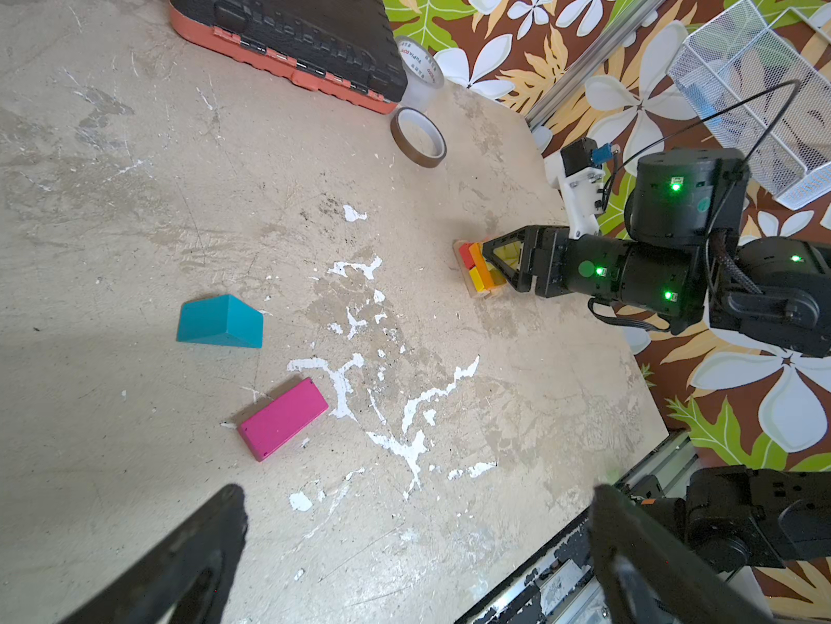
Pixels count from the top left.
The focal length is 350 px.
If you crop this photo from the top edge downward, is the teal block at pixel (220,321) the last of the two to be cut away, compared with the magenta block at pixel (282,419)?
no

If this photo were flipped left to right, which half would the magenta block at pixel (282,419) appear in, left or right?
right

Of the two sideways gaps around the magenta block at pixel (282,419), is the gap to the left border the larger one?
no

